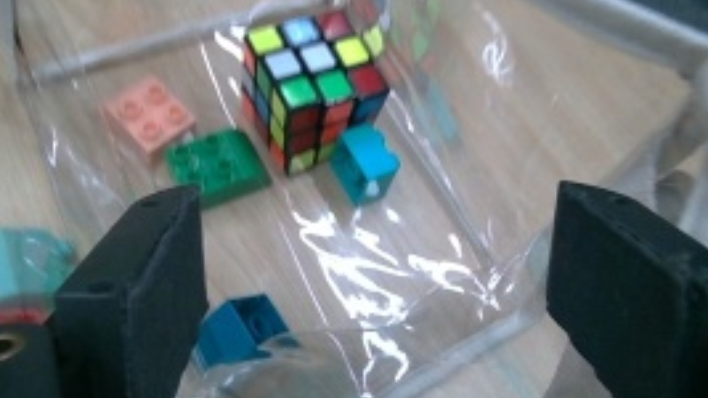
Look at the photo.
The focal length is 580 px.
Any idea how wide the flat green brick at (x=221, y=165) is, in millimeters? Roughly 44mm.
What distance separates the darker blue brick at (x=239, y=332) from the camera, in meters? Roughly 0.244m.
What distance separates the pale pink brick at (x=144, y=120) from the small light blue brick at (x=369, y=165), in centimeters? Roughly 11.8cm.
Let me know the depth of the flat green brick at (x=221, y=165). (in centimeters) Roughly 29.1cm.
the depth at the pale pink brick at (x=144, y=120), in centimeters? Roughly 29.6cm.
